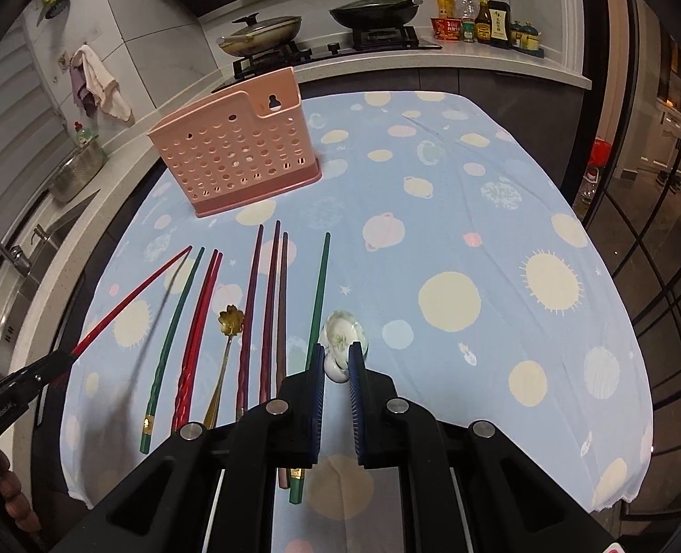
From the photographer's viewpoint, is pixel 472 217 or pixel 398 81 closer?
pixel 472 217

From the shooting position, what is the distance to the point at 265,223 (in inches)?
12.16

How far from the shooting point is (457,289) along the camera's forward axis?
21.7 cm

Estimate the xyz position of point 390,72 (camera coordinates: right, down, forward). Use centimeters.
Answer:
(13.9, -56.9, 61.7)

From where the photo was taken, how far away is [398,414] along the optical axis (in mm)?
74

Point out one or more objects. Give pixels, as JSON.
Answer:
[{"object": "white ceramic spoon", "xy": [341, 335]}]

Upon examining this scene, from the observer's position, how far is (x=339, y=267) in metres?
0.25

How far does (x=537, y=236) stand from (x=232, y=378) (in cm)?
31.6

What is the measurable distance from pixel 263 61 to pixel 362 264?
3.278 feet

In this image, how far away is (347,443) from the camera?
0.16 metres

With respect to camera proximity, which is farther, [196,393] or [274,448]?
[196,393]

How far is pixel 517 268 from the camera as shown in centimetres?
21.6

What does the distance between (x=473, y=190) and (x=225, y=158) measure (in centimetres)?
29.0

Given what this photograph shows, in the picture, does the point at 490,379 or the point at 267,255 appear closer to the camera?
the point at 490,379

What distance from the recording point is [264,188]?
1.093 feet

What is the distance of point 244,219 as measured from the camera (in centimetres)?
32.3

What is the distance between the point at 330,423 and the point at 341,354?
0.264 feet

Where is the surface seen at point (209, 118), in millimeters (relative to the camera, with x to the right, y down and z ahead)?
(-141, -173, 243)
